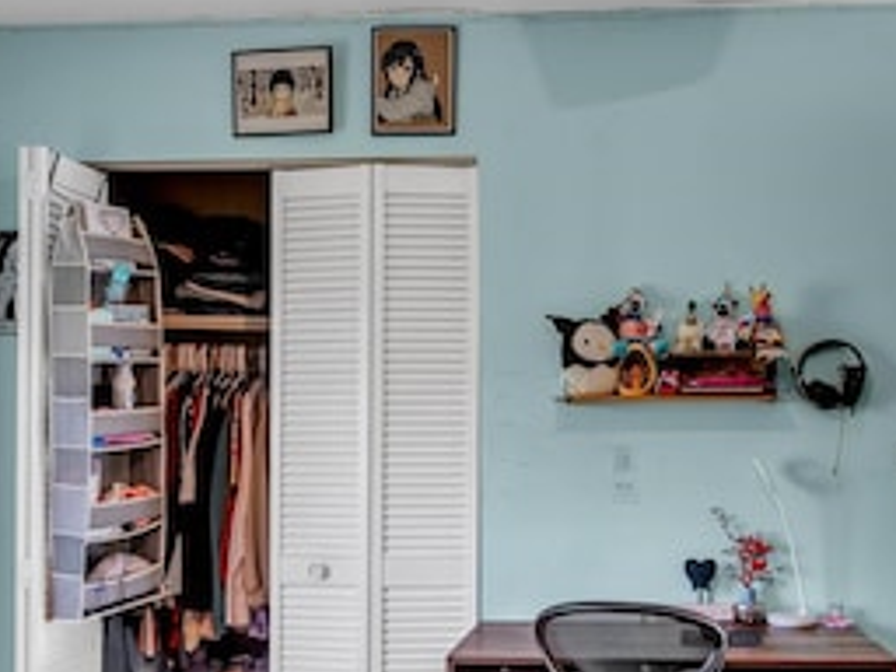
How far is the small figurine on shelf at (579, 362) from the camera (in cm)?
310.5
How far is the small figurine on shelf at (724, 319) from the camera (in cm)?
308.2
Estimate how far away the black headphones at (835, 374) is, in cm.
310.0
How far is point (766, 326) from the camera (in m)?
3.049
